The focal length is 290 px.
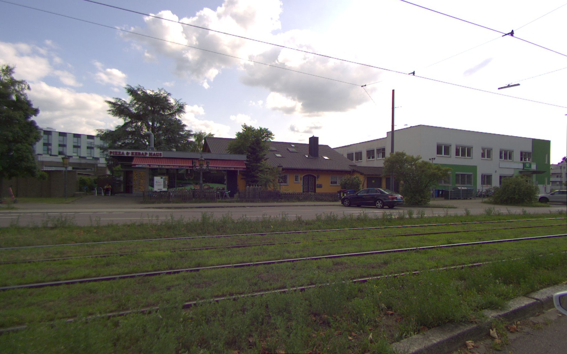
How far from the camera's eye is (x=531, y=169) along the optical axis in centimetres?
4600

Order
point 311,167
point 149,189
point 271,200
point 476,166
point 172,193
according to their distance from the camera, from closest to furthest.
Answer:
point 149,189
point 271,200
point 172,193
point 311,167
point 476,166

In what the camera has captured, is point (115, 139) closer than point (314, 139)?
No

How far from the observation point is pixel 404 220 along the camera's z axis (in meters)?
11.6

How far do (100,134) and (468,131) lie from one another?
2318 inches

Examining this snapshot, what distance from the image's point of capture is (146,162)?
79.8 ft

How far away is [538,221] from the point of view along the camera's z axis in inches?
462

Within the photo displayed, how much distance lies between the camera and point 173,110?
176ft

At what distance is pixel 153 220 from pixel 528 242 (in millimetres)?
11775

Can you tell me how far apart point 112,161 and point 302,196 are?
3248 cm

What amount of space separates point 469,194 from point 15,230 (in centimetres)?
4146

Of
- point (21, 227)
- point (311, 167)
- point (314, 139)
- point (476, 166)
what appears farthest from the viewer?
point (476, 166)

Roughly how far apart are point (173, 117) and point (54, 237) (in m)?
53.9

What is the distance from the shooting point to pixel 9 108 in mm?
20786

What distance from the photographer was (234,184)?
28.9m

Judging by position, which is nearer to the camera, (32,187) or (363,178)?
(32,187)

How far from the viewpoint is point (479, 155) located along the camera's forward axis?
43.1 meters

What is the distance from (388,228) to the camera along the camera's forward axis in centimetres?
981

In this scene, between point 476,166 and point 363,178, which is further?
point 476,166

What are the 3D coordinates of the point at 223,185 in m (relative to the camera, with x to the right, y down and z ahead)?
(-6.10, 0.64, 28.50)

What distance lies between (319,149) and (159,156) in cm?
2315

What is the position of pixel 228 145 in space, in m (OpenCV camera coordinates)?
(-5.84, -3.26, 29.55)

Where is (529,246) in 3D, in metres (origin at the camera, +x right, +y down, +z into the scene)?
(6.09, 1.61, 7.25)
